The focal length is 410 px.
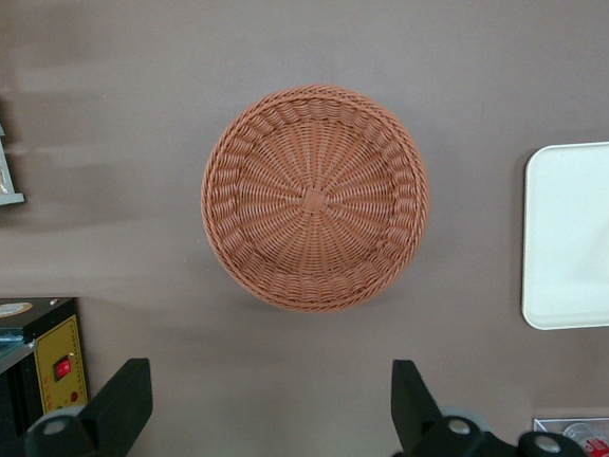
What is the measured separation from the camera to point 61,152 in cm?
58.3

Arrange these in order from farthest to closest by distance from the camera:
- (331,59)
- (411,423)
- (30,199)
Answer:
(30,199)
(331,59)
(411,423)

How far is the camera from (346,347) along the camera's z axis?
0.619 meters

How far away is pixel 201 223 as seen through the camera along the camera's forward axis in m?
0.593

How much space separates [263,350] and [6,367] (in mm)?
322

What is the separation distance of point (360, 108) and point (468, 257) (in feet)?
0.879

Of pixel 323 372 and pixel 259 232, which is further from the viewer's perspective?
pixel 323 372

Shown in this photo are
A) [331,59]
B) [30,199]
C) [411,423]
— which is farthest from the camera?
[30,199]

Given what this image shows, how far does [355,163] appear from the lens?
1.836ft

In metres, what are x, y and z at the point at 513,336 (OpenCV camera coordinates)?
(0.313, 0.163, 0.609)

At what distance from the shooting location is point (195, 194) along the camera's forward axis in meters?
0.587

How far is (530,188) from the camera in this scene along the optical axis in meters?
0.568

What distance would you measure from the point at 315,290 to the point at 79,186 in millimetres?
370

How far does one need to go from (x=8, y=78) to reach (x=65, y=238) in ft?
0.760

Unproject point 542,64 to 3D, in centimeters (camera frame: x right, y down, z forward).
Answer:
(31.8, -21.9, 54.5)

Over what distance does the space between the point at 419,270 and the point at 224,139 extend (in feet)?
1.076

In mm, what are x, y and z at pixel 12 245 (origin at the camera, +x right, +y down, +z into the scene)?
(-436, 26, 607)

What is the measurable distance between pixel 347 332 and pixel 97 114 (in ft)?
1.560

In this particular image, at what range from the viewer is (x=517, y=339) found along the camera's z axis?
0.609m

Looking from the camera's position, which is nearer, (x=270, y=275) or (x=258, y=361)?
(x=270, y=275)

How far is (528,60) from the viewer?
545mm

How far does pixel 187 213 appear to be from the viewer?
592mm
